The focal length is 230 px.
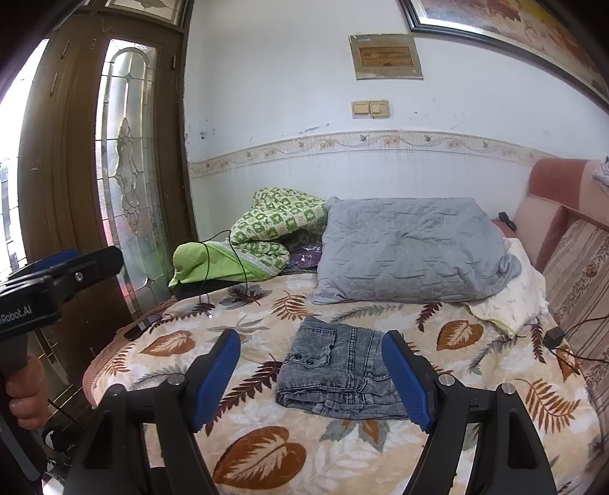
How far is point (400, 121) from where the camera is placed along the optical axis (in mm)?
849

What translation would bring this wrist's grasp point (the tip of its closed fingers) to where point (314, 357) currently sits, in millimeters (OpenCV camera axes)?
(11, 136, 301)

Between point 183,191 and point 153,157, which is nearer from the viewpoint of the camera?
point 153,157

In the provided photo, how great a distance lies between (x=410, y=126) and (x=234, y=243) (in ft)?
2.990

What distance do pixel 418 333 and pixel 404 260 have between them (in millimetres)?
214

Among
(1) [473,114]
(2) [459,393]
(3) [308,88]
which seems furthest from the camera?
(3) [308,88]

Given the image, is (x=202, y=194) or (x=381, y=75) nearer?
(x=381, y=75)

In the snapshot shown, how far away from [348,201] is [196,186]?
957 mm

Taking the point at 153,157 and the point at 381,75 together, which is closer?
the point at 381,75

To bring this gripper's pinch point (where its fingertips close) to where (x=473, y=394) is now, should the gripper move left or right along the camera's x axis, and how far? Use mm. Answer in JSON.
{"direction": "right", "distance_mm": 63}

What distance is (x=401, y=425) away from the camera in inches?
11.68

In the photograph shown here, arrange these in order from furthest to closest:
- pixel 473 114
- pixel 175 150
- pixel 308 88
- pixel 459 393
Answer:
1. pixel 175 150
2. pixel 308 88
3. pixel 473 114
4. pixel 459 393

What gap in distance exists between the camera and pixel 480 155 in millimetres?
772

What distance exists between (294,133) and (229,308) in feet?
2.861

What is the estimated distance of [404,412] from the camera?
0.305m

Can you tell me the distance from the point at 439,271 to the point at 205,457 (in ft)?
2.268

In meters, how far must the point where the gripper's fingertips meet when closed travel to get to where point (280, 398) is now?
0.301

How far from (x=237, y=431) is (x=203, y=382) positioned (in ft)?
1.090

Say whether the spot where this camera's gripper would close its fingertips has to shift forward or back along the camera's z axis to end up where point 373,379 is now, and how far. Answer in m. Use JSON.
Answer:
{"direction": "forward", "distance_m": 0.228}

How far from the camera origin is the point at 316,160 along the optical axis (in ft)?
3.407

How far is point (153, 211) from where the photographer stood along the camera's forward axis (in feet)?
3.266

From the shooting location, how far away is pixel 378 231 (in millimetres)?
720

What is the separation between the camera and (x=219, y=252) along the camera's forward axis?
2.507 feet

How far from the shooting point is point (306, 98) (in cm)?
92.7

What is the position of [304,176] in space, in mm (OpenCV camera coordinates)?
(-21, -449, 1085)

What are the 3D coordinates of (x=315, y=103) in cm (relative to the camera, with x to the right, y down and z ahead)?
(3.1, -80.0, 92.8)

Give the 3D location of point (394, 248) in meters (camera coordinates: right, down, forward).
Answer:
(0.256, -0.059, 0.663)
